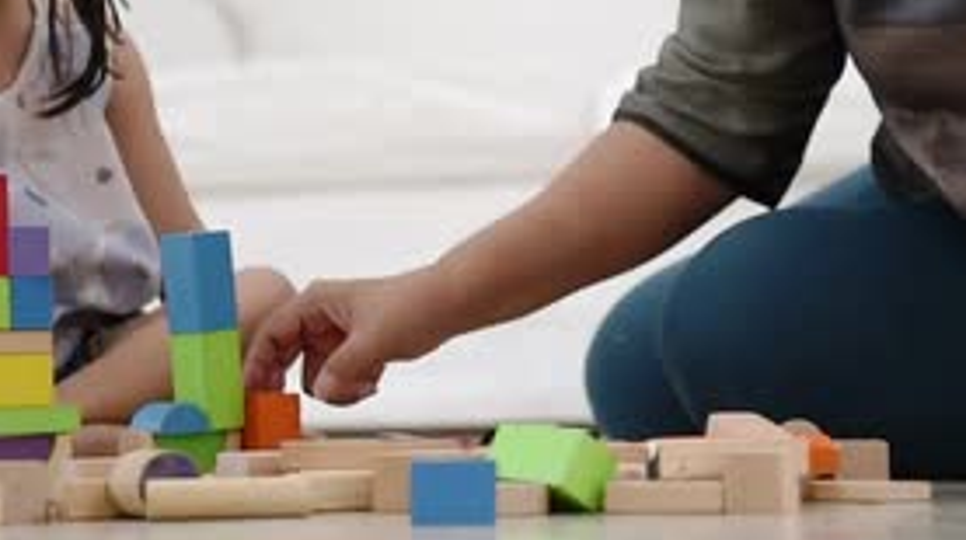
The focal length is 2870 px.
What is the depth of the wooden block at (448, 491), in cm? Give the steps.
Edge pixels: (409, 491), (497, 491)
True span: about 4.9 cm
Apparent span = 497 - 409 = 88 px
Distance from the camera = focal length * true span / apparent span = 2870 * 4.9 / 88 = 159.8 cm
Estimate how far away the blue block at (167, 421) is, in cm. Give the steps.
Edge pixels: (129, 424), (213, 425)
True span: about 5.5 cm
Apparent span = sqrt((213 - 129)^2 + (425 - 424)^2) = 84 px
Distance from the camera = focal length * true span / apparent span = 2870 * 5.5 / 84 = 187.9 cm
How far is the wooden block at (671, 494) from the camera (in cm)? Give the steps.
Edge pixels: (605, 496), (723, 496)
True span: about 6.8 cm
Apparent span = 723 - 605 = 118 px
Distance from the camera = focal length * true span / apparent span = 2870 * 6.8 / 118 = 165.4 cm
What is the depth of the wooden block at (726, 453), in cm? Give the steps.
Edge pixels: (654, 458), (803, 459)
True span: about 8.7 cm
Apparent span = sqrt((803 - 654)^2 + (459 - 458)^2) = 149 px
Distance from the camera = focal length * true span / apparent span = 2870 * 8.7 / 149 = 167.6 cm
